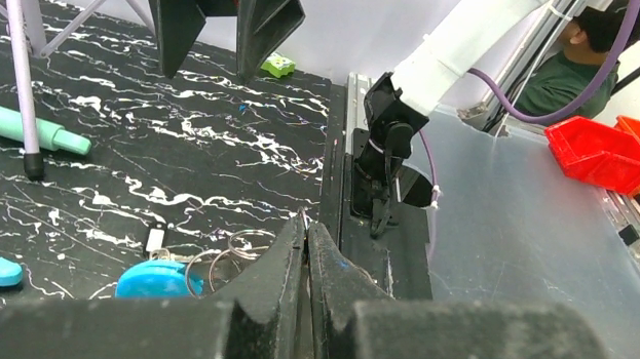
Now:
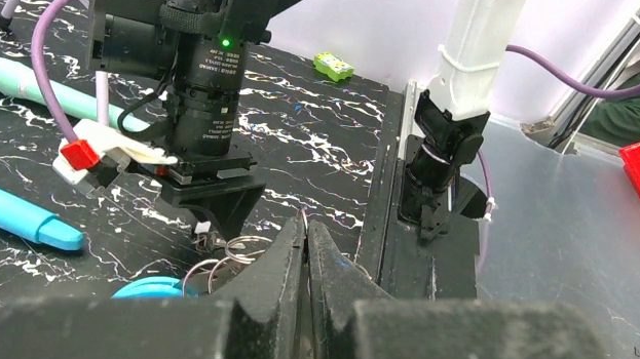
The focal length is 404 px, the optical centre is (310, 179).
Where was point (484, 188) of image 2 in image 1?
[429, 176]
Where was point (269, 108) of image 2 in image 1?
[212, 110]
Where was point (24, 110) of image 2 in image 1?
out of view
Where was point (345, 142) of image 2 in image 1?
[293, 140]
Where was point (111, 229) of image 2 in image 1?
[53, 256]
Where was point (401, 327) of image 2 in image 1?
on the gripper
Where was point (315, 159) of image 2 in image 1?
[265, 161]
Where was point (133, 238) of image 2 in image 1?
[79, 264]
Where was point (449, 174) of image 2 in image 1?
[396, 166]
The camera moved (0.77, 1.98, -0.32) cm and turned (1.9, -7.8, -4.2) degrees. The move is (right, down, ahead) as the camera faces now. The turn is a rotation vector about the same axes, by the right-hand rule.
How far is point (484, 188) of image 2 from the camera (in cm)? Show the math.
Match in image 1: (429, 176)
Lens distortion: small
Without the rotation = (429, 176) rotated by (-1.9, 7.8, 4.2) degrees = (491, 201)
Shift in y = 201 - 188 = 13 px
Pixels from centre = 201 - 179 = 22 px
Depth = (focal length · move down - pixels from centre · move ahead) / shift = (404 · 1.98 - 22 · (-0.32)) / 13 = (799.92 - (-7.04)) / 13 = 806.96 / 13 = 62.1 cm
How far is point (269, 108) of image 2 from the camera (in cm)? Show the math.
Match in image 1: (212, 110)
Lens distortion: small
Without the rotation = (212, 110) rotated by (-1.9, 7.8, 4.2) degrees = (274, 120)
Shift in y = 120 - 108 = 12 px
Pixels from centre = 120 - 179 = -59 px
Depth = (focal length · move down - pixels from centre · move ahead) / shift = (404 · 1.98 - (-59) · (-0.32)) / 12 = (799.92 - 18.88) / 12 = 781.04 / 12 = 65.1 cm
